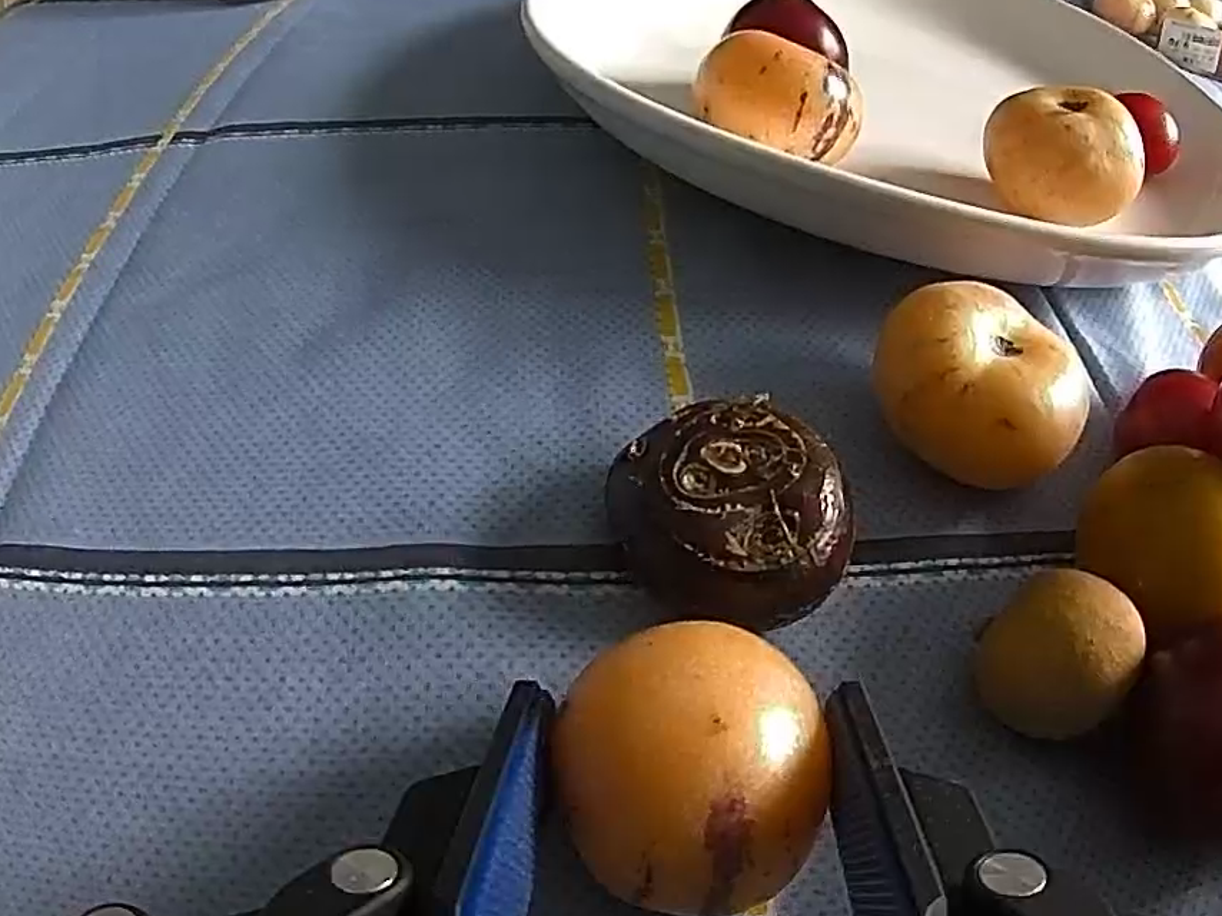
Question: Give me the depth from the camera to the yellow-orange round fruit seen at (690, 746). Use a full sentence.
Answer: The yellow-orange round fruit seen at (690, 746) sits 10.4 cm from the camera.

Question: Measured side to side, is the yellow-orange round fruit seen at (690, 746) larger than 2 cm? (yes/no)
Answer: yes

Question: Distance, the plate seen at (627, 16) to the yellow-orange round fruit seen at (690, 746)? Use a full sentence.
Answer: Measured in 3D, the distance from the plate seen at (627, 16) to the yellow-orange round fruit seen at (690, 746) is 26.9 cm.

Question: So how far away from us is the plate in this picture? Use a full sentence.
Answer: From where the picture was taken, the plate is about 28.4 cm away.

